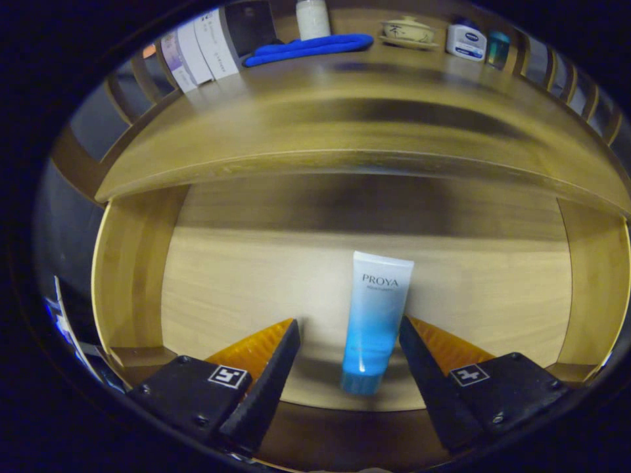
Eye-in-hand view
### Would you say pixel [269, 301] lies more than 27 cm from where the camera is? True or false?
False.

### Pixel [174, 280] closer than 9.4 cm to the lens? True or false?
False.

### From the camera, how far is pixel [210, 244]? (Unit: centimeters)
Seen from the camera, pixel [210, 244] lies at a depth of 20.8 cm.

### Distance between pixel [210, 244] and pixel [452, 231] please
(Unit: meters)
Straight-line distance, pixel [210, 244] to pixel [452, 231]: 0.241 m.

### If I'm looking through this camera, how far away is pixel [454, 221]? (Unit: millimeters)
Relative to the camera, pixel [454, 221] sits at a depth of 163 mm.

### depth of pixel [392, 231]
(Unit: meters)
Looking through the camera, pixel [392, 231] is about 0.174 m away.

